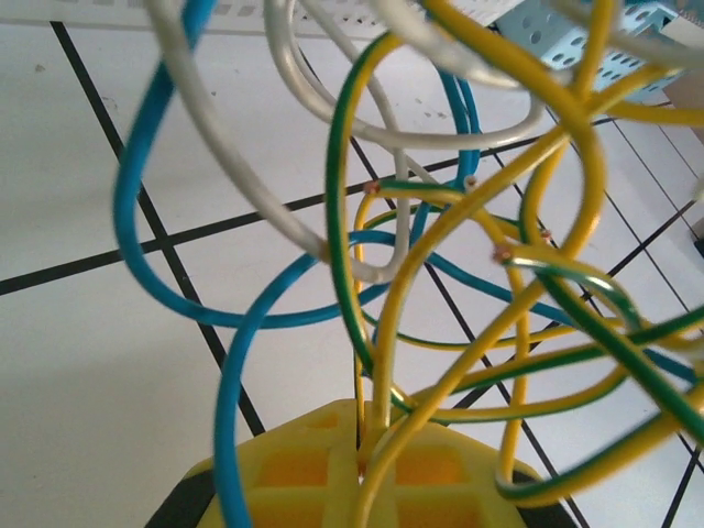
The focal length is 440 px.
Prompt: To bring the blue basket at 531,24 to the white basket at 248,21, is the motion to the right or to the left in the image?
Response: Left

Prompt: For the gripper to reach the blue basket at 531,24, is the correct image-space direction down or up?
Response: Up

Prompt: Would the fingertips overshoot the level of the white basket at 248,21 were the gripper moved 3 inches forward along its axis? Return a boolean.
Response: False

